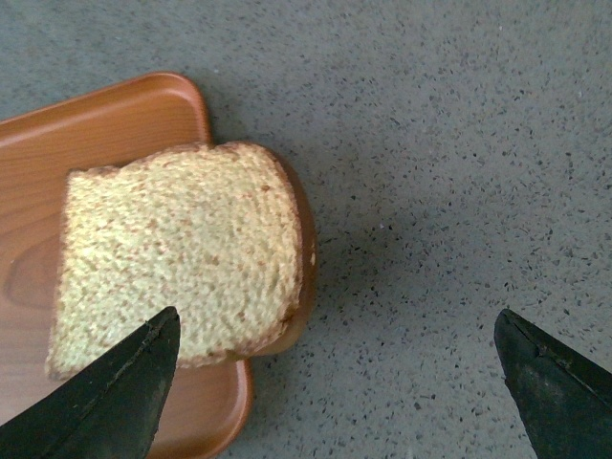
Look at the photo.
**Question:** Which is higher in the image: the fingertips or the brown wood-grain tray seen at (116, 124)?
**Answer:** The brown wood-grain tray seen at (116, 124).

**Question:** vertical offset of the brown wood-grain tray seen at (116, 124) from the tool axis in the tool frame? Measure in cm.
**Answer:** Up by 0.9 cm.

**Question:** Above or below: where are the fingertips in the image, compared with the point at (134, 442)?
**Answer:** Above.

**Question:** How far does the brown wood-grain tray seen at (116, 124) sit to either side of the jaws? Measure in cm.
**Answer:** Left by 13.0 cm.

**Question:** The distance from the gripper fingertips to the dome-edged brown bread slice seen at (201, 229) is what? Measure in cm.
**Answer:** 10.3 cm.

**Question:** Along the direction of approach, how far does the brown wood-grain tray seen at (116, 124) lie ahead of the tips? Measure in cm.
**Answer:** 16.7 cm.

